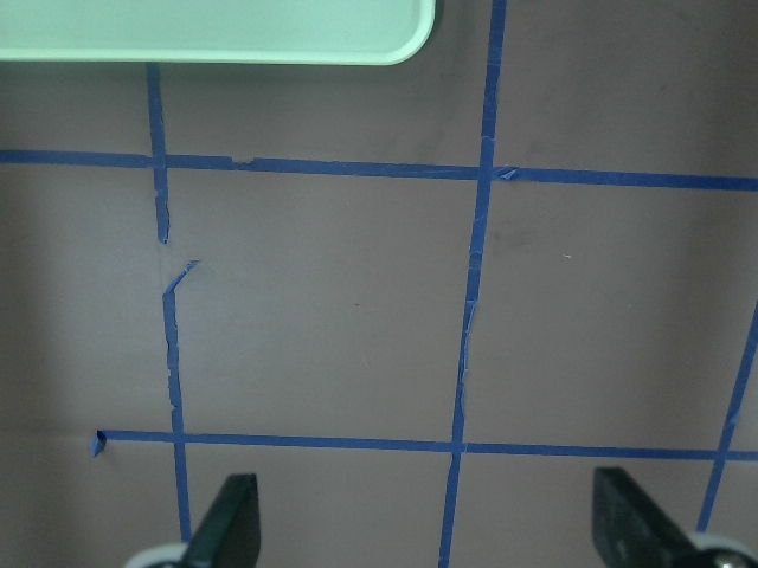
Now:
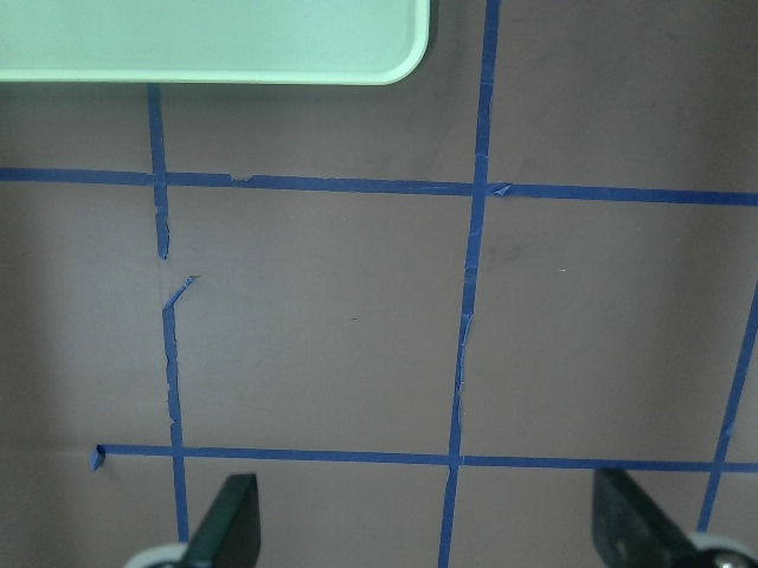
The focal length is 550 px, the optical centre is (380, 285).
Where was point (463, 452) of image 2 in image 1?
[466, 439]
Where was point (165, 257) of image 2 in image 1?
[165, 241]
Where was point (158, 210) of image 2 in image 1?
[157, 193]
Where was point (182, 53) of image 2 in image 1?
[183, 32]
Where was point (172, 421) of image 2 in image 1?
[173, 407]
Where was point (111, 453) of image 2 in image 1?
[112, 439]
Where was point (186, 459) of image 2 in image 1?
[187, 445]
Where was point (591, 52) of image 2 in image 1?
[601, 33]
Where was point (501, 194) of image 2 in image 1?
[507, 178]
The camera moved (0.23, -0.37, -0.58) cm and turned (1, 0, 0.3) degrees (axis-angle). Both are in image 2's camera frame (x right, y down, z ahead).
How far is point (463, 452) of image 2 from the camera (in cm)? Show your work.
In image 1: (466, 439)
Lens distortion: small
With the camera's turn undone = (466, 439) rotated by (-1, 0, -0.3) degrees = (467, 449)
Shift in x = 467 - 463 = 4 px, too small to triangulate
Estimated depth: about 48.0 cm
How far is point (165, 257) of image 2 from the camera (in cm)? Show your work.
In image 1: (165, 241)
Lens distortion: small
With the camera's turn undone = (165, 241) rotated by (-1, 0, -0.3) degrees = (165, 252)
Shift in y = 252 - 257 = -5 px, too small to triangulate
Estimated depth: about 42.9 cm
